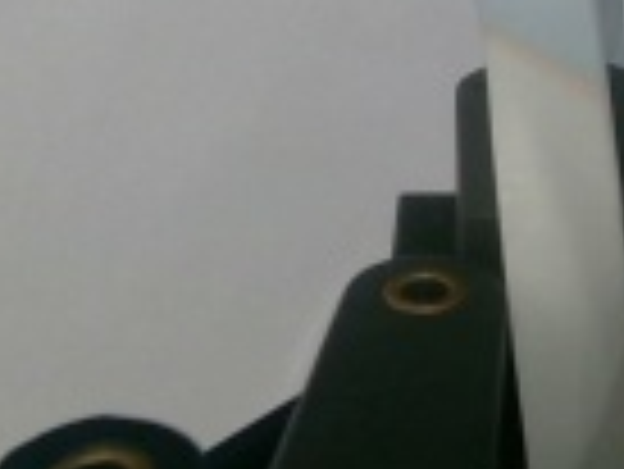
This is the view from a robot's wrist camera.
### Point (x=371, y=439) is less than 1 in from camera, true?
no

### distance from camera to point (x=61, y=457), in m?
I'd estimate 0.07 m.

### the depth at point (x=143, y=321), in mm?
Maybe 247 mm.

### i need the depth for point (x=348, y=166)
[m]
Approximately 0.25 m.

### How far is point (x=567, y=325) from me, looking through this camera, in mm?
Close to 80 mm.

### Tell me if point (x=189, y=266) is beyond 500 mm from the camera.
no

